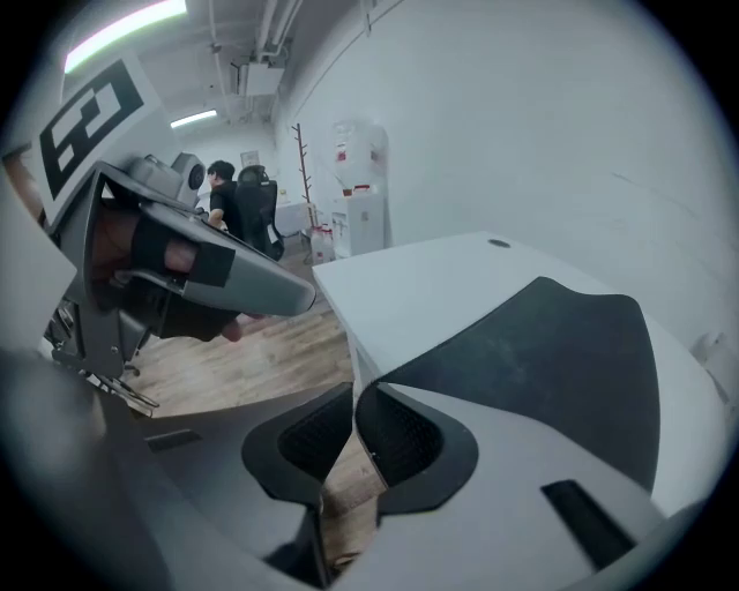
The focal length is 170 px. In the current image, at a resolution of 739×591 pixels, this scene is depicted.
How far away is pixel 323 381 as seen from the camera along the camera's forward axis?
924 millimetres

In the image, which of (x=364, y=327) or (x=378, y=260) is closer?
(x=364, y=327)

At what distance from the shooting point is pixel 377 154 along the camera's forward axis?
35.88 inches

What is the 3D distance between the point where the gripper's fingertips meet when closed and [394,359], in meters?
0.057

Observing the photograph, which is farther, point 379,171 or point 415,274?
point 379,171

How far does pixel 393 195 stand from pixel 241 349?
1516mm

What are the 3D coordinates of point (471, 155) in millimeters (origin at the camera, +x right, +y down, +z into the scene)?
(421, -576, 536)

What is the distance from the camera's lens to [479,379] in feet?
0.406

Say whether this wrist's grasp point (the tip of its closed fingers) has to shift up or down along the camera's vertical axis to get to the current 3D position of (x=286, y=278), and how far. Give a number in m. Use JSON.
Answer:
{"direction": "up", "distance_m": 0.063}

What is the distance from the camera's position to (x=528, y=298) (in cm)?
20.9

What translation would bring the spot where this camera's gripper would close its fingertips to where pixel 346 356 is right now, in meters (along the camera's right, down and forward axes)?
(-0.125, 0.320, 0.954)

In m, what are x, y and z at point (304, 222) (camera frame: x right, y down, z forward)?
(-0.872, -1.019, 2.213)

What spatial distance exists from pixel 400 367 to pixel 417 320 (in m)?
0.068

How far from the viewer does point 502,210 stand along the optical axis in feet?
1.757

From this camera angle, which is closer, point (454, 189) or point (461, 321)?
point (461, 321)

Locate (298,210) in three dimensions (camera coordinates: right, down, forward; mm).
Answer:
(-925, -1144, 2104)

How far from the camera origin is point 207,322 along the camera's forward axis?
0.282 ft

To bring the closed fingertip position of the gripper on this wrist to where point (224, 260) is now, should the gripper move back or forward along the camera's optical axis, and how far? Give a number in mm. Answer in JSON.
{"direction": "back", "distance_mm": 40}

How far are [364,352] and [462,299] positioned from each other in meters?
0.151

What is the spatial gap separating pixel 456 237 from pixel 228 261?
53.7 cm

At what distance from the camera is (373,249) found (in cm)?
120.9

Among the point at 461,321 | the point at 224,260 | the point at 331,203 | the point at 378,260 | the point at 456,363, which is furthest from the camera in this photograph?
the point at 331,203

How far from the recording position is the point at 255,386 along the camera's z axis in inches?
34.96

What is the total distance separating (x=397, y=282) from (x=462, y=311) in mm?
104

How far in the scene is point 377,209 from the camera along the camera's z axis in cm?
107.0

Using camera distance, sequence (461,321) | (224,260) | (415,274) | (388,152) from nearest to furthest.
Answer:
(224,260) < (461,321) < (415,274) < (388,152)

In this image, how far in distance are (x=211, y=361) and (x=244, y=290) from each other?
1.536 m
